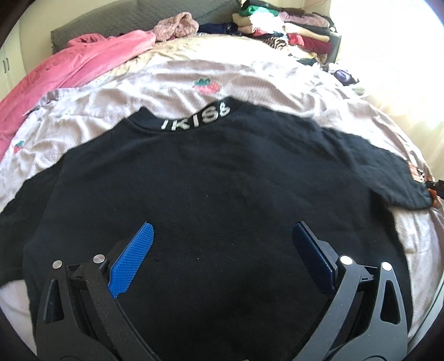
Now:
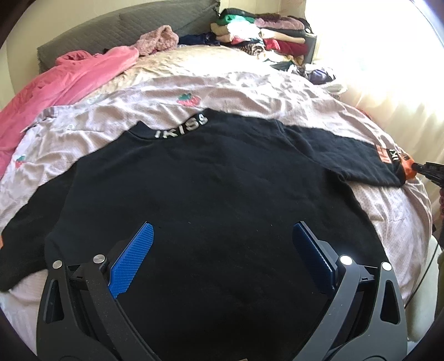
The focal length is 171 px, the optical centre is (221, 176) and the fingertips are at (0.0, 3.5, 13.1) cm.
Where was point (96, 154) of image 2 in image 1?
[88, 147]
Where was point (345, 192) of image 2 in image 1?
[388, 220]
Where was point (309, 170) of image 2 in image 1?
[353, 189]
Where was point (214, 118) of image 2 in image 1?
[239, 109]
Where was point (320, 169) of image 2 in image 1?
[365, 190]
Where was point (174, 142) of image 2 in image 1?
[185, 137]
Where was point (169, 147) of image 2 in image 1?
[179, 142]
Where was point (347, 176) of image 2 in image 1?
[391, 201]
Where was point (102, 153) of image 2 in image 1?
[94, 146]
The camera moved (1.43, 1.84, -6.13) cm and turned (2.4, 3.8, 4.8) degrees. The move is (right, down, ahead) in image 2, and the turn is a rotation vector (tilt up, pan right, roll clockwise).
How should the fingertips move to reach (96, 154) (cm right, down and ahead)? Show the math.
Same point in image 1: (88, 147)
Lens distortion: too large to triangulate
Depth: about 22.1 cm
Right of the camera: about -20.1 cm
Down from the camera: about -3.5 cm
From the fingertips = (right, down, depth) - fingertips = (-20.1, -3.5, 22.1) - (0.0, 3.5, 13.1) = (-20.1, -7.0, 9.0) cm
Between the fingers? no
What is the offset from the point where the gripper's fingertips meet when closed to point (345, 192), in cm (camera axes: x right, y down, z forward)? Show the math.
Same point in image 1: (388, 220)
Lens distortion: too large to triangulate
Depth: about 19.0 cm
Right of the camera: about 17.2 cm
Down from the camera: about 2.1 cm
From the fingertips = (right, down, depth) - fingertips = (17.2, 2.1, 19.0) - (0.0, 3.5, 13.1) = (17.2, -1.4, 5.9) cm
Between the fingers? no
